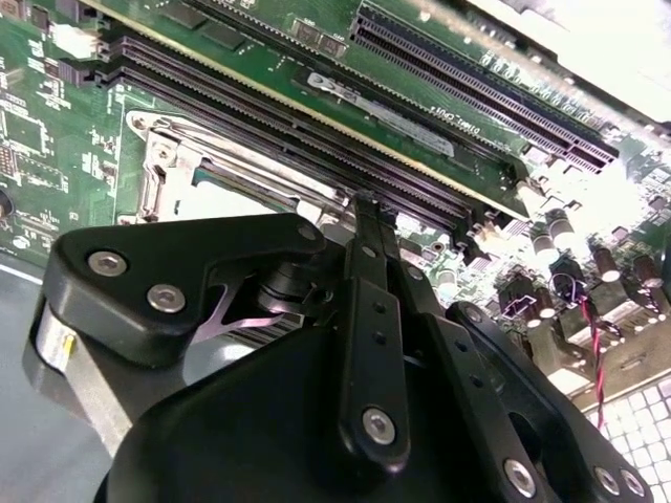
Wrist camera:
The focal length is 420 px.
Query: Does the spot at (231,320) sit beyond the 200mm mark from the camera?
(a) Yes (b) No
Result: b
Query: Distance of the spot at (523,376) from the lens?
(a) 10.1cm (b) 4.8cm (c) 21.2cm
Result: a
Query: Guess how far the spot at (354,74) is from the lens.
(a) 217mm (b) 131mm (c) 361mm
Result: b
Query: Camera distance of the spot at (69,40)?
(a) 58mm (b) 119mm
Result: b
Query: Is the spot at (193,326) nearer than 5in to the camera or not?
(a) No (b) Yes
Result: b
